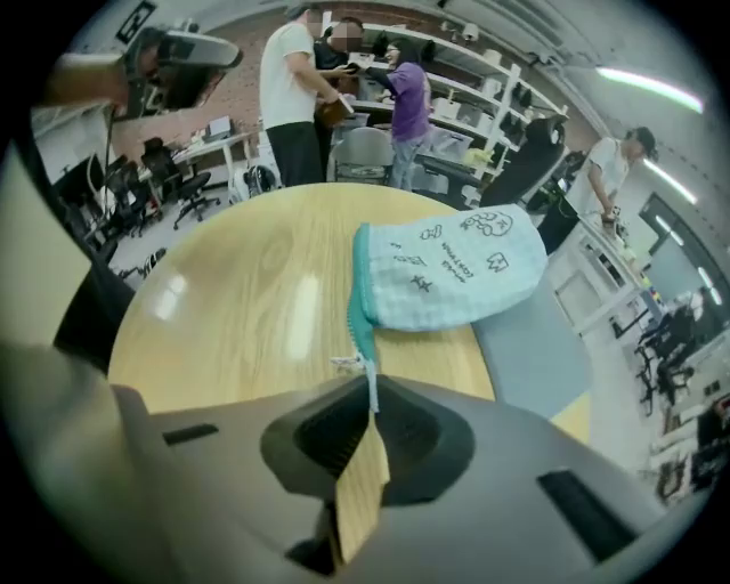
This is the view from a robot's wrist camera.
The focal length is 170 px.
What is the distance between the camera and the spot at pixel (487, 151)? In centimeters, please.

approximately 150.7 cm

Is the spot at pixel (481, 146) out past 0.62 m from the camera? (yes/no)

yes

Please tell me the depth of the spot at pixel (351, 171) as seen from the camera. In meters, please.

approximately 1.248 m

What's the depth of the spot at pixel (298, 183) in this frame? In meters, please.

approximately 0.937 m

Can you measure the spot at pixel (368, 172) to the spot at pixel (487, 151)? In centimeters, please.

approximately 161.7 cm

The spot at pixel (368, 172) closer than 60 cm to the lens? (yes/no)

no

